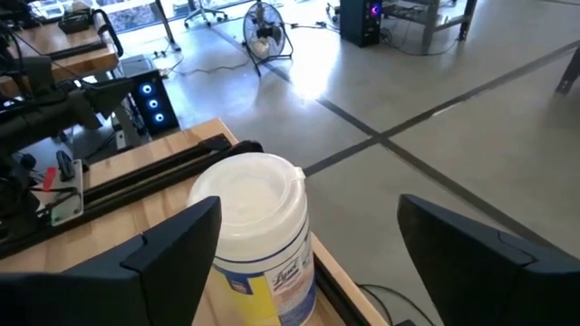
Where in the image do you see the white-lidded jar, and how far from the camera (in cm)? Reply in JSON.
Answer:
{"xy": [258, 227], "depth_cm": 23.5}

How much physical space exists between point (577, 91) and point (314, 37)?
99.15 inches

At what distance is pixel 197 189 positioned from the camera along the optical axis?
266 mm

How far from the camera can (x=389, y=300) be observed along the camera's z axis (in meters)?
1.200

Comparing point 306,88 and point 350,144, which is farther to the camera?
point 306,88

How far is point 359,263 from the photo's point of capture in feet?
4.381

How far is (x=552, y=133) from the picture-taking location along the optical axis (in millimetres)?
1816

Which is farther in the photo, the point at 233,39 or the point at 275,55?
the point at 233,39

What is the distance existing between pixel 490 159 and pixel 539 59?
1551 millimetres

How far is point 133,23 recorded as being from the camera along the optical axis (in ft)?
13.720

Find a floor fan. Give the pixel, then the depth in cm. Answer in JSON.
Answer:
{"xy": [264, 28], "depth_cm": 303.0}

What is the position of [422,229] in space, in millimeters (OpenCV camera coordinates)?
(42, 21, 91)

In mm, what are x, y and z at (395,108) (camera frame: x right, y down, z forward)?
(820, -404, 2246)

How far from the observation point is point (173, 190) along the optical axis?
57.8 centimetres

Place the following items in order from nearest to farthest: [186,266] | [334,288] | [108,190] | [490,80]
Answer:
[186,266]
[334,288]
[108,190]
[490,80]

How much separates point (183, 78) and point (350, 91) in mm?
1797

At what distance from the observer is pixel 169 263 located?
0.068 meters

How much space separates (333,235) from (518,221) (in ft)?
2.876

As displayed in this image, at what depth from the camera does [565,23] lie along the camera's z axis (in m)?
2.988
